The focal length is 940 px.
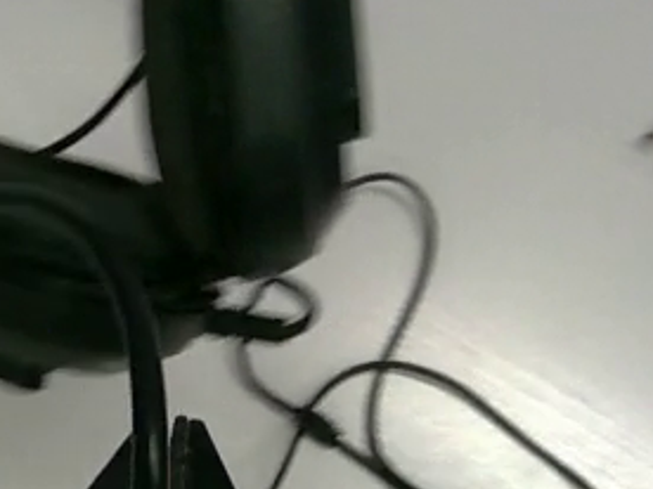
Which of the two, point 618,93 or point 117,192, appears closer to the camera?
point 117,192

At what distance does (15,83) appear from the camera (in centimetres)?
42.9

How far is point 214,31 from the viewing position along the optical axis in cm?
18.3

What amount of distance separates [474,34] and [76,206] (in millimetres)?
301

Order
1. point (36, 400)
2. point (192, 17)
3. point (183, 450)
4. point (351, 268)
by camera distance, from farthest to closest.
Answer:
point (351, 268)
point (36, 400)
point (192, 17)
point (183, 450)

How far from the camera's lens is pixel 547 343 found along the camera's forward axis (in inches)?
16.29

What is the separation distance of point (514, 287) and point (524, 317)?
1.4cm

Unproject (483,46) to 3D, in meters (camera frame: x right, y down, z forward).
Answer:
(0.072, -0.092, 0.460)

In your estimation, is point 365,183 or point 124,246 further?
point 365,183

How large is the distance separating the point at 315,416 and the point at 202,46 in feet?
0.767

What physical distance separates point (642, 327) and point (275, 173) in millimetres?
276

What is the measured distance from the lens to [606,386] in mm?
410

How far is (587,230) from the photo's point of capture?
0.434 metres

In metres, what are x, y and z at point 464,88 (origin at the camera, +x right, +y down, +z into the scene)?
(0.062, -0.071, 0.451)

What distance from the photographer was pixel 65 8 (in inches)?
17.51

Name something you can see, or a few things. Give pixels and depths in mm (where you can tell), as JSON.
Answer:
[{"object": "earcup", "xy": [247, 67], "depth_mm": 184}, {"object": "thin black cable", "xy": [436, 433]}]

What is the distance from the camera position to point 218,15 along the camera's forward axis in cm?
18.2

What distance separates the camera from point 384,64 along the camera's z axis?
451 millimetres
